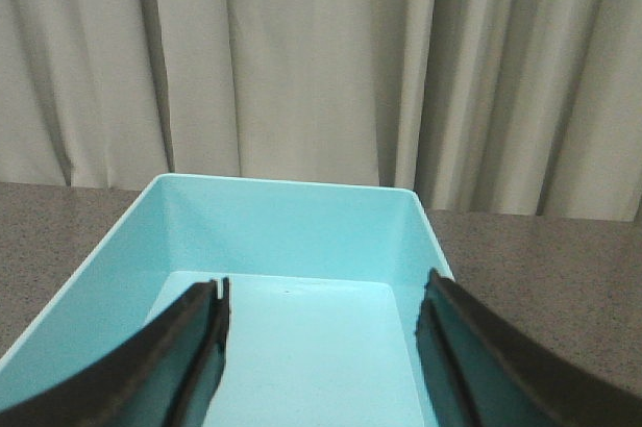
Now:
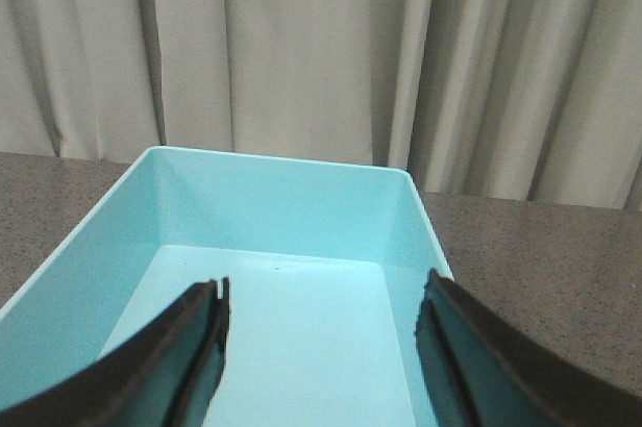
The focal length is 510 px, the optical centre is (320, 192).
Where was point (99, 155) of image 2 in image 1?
[109, 183]
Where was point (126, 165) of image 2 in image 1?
[136, 192]
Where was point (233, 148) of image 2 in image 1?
[241, 173]
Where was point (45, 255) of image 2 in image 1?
[57, 284]
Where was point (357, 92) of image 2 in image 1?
[362, 112]
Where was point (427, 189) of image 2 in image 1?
[435, 207]
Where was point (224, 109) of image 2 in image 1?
[231, 134]
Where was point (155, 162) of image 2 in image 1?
[164, 190]
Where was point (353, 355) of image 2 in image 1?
[365, 378]
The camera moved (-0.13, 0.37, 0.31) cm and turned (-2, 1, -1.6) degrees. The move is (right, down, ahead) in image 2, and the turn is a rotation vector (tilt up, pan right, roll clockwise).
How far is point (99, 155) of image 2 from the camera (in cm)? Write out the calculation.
In image 1: (109, 183)
Lens distortion: small
With the camera's turn undone = (109, 183) rotated by (2, -1, 1.6) degrees = (99, 159)
Parallax in y = 159 - 155 = 4 px, too small to triangulate
Depth by eye ≈ 67.4 cm
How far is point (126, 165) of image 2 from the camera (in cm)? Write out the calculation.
In image 1: (136, 192)
Lens distortion: small
With the camera's turn undone = (136, 192) rotated by (2, -1, 1.6) degrees = (126, 169)
Parallax in y = 169 - 165 = 4 px, too small to triangulate
Depth by eye ≈ 66.9 cm
